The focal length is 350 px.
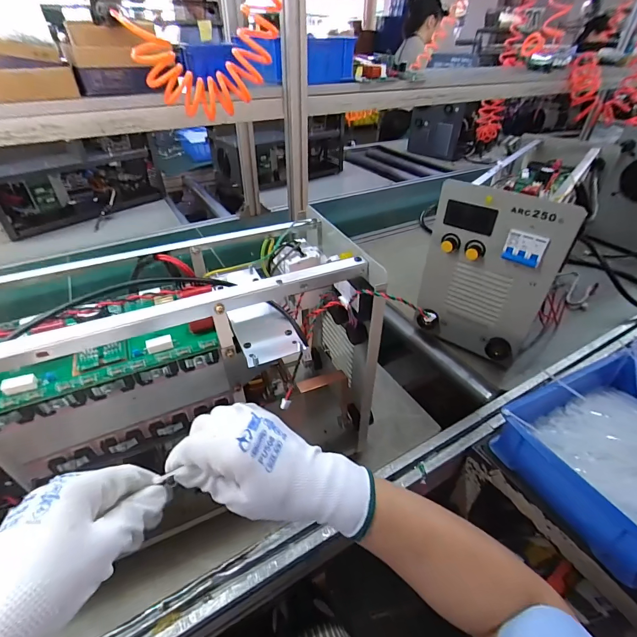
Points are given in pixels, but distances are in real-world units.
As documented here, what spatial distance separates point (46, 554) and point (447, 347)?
2.152 ft

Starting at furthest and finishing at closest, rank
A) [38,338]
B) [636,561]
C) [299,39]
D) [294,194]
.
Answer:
[294,194], [299,39], [636,561], [38,338]

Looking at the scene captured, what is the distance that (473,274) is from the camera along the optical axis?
607 mm

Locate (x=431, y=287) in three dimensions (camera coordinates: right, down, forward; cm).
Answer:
(21.2, -5.8, 66.7)

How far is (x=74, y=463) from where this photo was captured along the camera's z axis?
1.143ft

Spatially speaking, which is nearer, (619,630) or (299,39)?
(619,630)

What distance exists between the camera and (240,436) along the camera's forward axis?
274 mm

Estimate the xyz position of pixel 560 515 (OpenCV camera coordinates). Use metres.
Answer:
(0.303, 0.247, 0.442)

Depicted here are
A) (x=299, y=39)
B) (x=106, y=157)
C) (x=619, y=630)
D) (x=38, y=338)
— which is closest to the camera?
(x=38, y=338)

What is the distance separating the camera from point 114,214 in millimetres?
1211

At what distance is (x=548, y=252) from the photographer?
0.516m

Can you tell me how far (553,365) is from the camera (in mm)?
703

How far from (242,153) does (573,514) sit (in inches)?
46.36

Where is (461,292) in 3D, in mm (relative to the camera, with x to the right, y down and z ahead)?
(258, -48, 638)

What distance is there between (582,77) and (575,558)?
1.546 m

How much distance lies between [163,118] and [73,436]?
604 millimetres

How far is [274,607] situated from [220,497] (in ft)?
1.283

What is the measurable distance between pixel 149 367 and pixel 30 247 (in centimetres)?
109.3

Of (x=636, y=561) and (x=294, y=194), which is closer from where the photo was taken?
(x=636, y=561)

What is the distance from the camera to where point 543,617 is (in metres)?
0.267

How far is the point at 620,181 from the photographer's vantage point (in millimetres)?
1044

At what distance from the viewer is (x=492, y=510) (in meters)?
0.739

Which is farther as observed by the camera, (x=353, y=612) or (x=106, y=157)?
(x=106, y=157)
